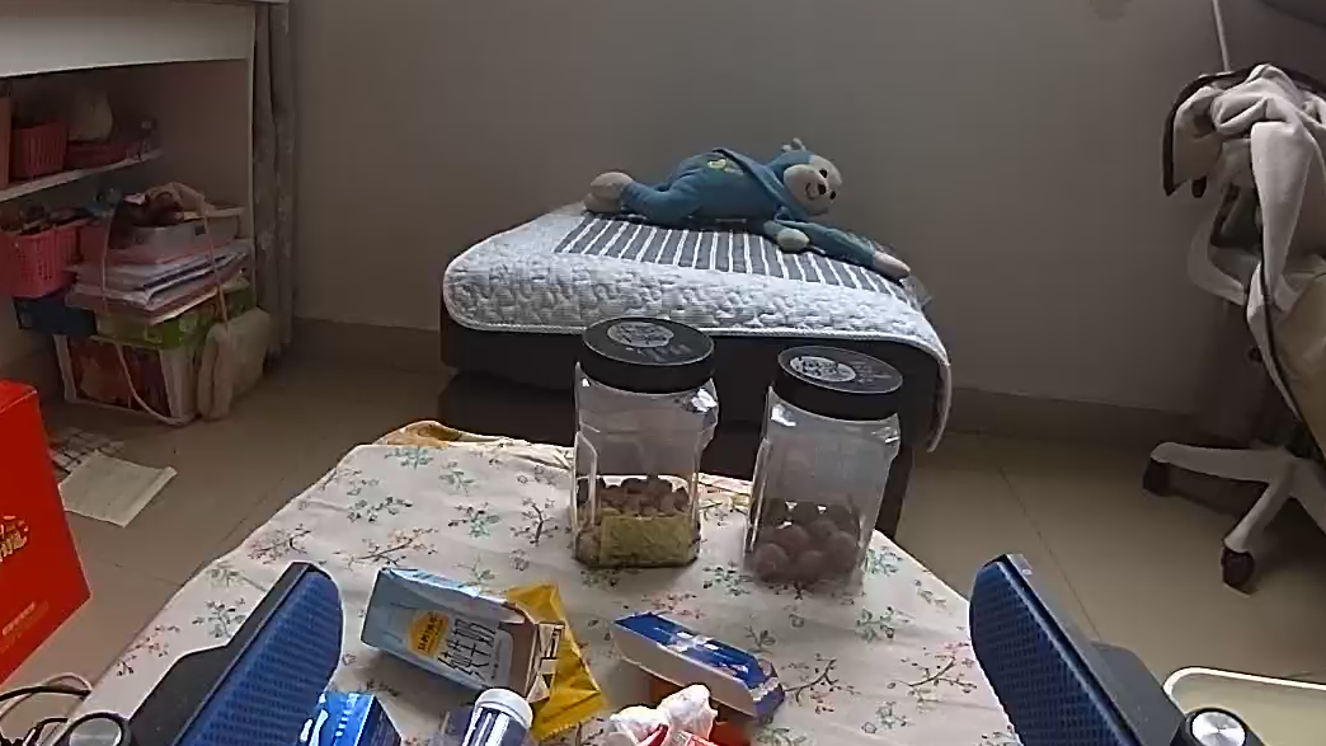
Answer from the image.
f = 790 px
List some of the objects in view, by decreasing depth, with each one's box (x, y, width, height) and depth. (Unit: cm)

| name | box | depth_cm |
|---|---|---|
| blue plush toy | [586, 140, 323, 140] | 111.1 |
| glass jar | [744, 346, 159, 241] | 51.4 |
| glass jar | [574, 318, 145, 249] | 51.3 |
| yellow wrapper | [504, 582, 104, 160] | 40.7 |
| blue box | [610, 613, 175, 109] | 40.7 |

